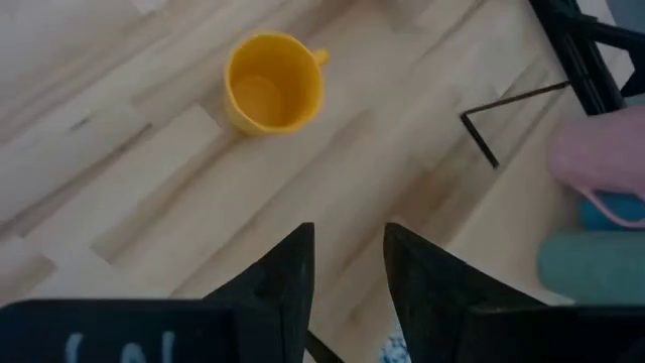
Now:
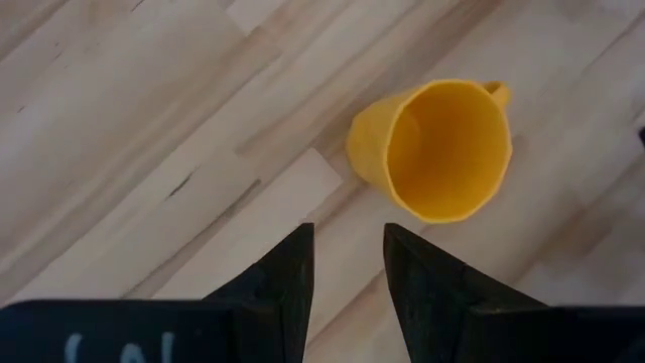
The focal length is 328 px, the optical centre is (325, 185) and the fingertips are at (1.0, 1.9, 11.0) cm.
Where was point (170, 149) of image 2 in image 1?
[72, 94]
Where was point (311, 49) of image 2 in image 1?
[197, 31]
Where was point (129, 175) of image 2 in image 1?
[32, 111]
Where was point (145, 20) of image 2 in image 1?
out of view
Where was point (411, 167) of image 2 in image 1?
[277, 121]
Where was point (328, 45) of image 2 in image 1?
[210, 29]
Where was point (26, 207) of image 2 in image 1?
out of view
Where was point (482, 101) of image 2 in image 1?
[303, 56]
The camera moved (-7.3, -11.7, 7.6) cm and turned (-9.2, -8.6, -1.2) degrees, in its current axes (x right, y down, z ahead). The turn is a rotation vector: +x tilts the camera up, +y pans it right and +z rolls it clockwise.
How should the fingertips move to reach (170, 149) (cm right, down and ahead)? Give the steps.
In image 1: (72, 94)
Lens distortion: small
Corrected for the turn = (72, 94) rotated by (9.2, 8.6, 1.2) degrees = (134, 42)
Parallax in y = 42 - 149 = -107 px
Pixels from centre = 42 - 185 = -143 px
Depth = (focal length × move down - pixels from centre × move ahead) / parallax = (328 × (-11.7) - (-143) × 7.6) / (-107) = (-3837.6 - (-1086.8)) / (-107) = -2750.8 / (-107) = 25.7 cm
Right of the camera = (x - centre x) × depth / focal length = (170 - 325) × 25.7 / 328 = -12.1 cm
Down from the camera = (y - centre y) × depth / focal length = (149 - 185) × 25.7 / 328 = -2.8 cm
Offset = (right, down, depth) - fingertips = (-12.1, -2.8, 25.7) - (1.0, 1.9, 11.0) = (-13.1, -4.7, 14.7) cm
If I closed now, would that point be between the fingertips? no
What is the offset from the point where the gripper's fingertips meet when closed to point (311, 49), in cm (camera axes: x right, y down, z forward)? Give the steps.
In image 1: (197, 31)
Lens distortion: small
Corrected for the turn = (197, 31) rotated by (9.2, 8.6, 1.2) degrees = (246, -32)
Parallax in y = -32 - 49 = -81 px
Pixels from centre = -32 - 185 = -217 px
Depth = (focal length × move down - pixels from centre × move ahead) / parallax = (328 × (-11.7) - (-217) × 7.6) / (-81) = (-3837.6 - (-1649.2)) / (-81) = -2188.4 / (-81) = 27.0 cm
Right of the camera = (x - centre x) × depth / focal length = (311 - 325) × 27.0 / 328 = -1.2 cm
Down from the camera = (y - centre y) × depth / focal length = (49 - 185) × 27.0 / 328 = -11.2 cm
Offset = (right, down, depth) - fingertips = (-1.2, -11.2, 27.0) - (1.0, 1.9, 11.0) = (-2.2, -13.1, 16.0) cm
If I closed now, would that point be between the fingertips? no
